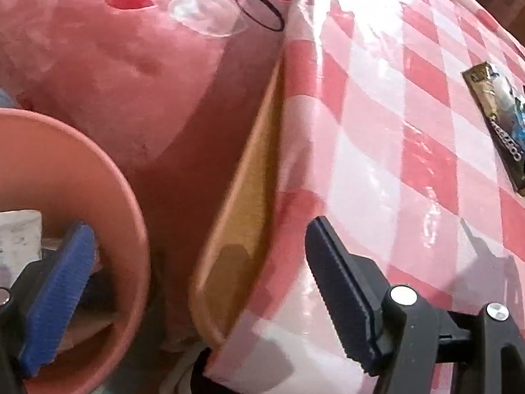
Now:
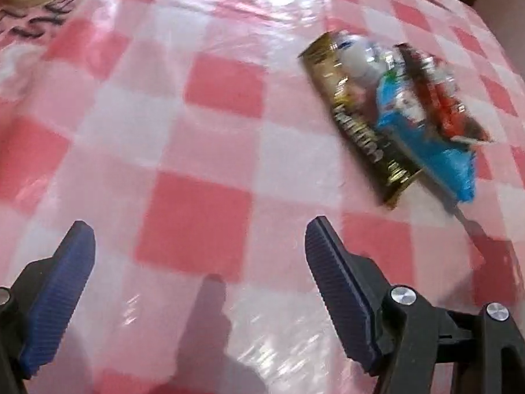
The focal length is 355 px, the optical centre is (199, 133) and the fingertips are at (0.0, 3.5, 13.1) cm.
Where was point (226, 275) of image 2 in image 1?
[453, 209]
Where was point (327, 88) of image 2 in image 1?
[484, 101]
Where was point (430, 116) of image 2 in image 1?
out of view
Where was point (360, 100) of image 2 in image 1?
[502, 116]
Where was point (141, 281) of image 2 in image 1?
[409, 198]
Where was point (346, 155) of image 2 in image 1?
[496, 152]
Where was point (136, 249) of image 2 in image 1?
[401, 173]
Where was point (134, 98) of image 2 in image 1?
[375, 63]
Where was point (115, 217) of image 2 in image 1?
[386, 146]
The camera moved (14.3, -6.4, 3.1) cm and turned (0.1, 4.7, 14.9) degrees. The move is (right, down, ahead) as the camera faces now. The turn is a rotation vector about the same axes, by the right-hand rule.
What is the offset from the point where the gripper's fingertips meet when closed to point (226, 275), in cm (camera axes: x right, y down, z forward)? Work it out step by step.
Same point in image 1: (453, 209)
Lens distortion: too large to triangulate
Depth by eye ~ 16.8 cm
Right of the camera ~ 1.4 cm
Down from the camera ~ 7.1 cm
Offset = (right, down, depth) - fingertips = (1.4, 7.1, 16.8) - (0.0, 3.5, 13.1) = (1.4, 3.6, 3.7) cm
Between the fingers? no
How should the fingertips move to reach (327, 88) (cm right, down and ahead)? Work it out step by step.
Same point in image 1: (484, 101)
Lens distortion: too large to triangulate
Depth by eye ~ 25.4 cm
Right of the camera ~ 9.6 cm
Down from the camera ~ -3.4 cm
Offset = (right, down, depth) - fingertips = (9.6, -3.4, 25.4) - (0.0, 3.5, 13.1) = (9.6, -6.9, 12.3) cm
Between the fingers? no
